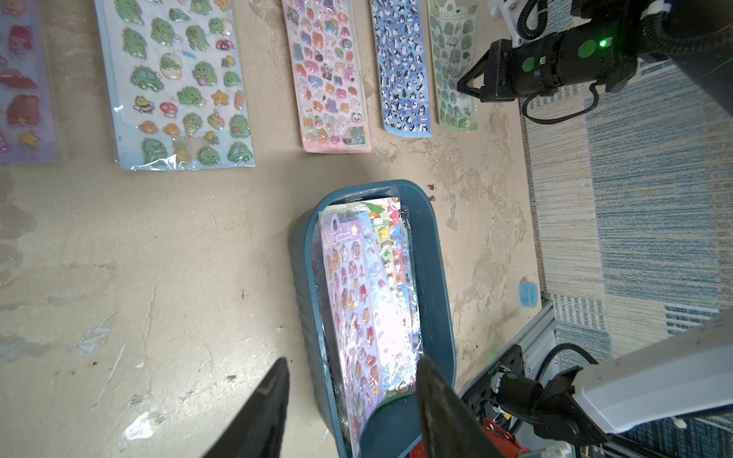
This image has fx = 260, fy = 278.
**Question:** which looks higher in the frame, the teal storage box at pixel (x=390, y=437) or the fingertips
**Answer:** the fingertips

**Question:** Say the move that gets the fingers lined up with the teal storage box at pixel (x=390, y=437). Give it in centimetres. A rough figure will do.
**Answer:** 4 cm to the right, then 20 cm down

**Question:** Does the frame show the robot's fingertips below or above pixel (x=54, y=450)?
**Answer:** above

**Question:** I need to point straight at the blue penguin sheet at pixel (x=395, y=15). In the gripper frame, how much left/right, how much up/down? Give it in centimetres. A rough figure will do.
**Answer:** 6 cm to the right, then 17 cm up

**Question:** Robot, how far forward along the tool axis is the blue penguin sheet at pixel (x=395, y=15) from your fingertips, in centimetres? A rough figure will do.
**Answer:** approx. 37 cm

